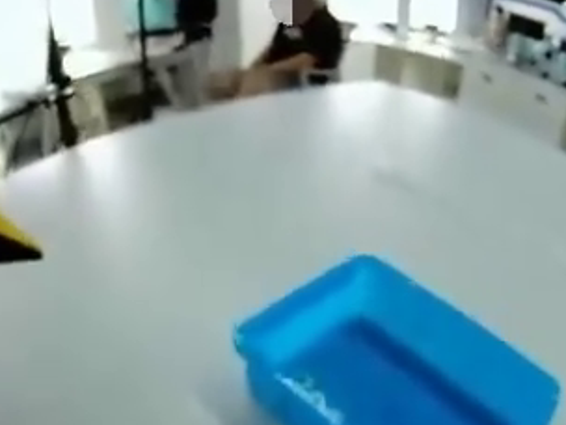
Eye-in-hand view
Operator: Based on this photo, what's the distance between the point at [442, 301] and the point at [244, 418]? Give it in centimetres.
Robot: 14.7 centimetres.
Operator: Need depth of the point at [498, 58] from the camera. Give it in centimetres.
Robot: 413.5 centimetres.
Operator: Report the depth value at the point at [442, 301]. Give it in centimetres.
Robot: 23.5 centimetres.
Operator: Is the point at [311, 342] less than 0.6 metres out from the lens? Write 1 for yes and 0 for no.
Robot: 1
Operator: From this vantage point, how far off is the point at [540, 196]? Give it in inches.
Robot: 20.6 inches.
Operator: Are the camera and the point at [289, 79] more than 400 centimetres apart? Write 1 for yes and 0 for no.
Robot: 0
